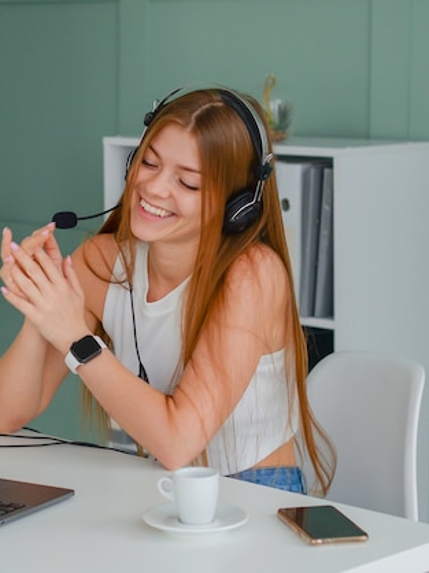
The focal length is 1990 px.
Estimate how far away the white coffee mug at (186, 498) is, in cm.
257.5
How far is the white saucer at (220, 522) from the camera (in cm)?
260.2
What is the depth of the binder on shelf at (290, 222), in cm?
377.4
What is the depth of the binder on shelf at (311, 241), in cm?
377.8
